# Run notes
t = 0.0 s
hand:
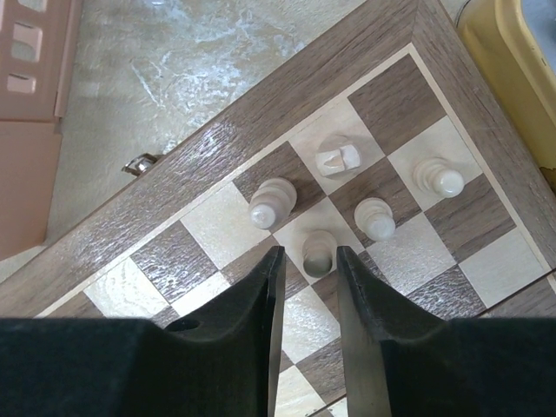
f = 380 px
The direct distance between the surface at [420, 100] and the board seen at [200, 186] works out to 4.0 inches.
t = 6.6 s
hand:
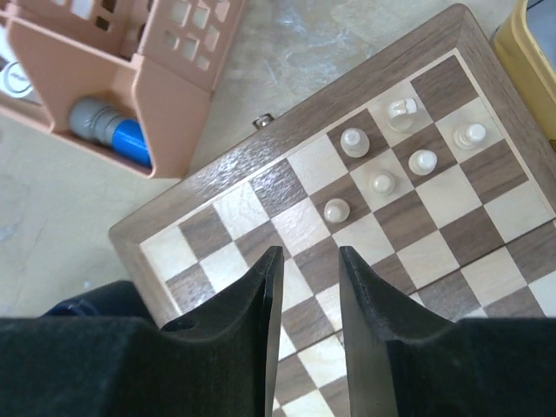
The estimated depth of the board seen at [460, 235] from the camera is 8.9 inches.
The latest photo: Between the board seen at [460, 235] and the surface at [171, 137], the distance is 7.7 inches.
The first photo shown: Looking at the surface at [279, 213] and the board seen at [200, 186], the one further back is the board seen at [200, 186].
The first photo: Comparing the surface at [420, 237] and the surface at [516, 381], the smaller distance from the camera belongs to the surface at [516, 381].
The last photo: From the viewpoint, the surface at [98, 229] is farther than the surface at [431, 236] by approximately 3.5 inches.
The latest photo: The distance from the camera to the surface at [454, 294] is 9.0 inches.
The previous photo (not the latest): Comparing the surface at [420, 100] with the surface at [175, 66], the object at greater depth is the surface at [175, 66].
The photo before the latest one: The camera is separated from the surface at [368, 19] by 5.9 inches.
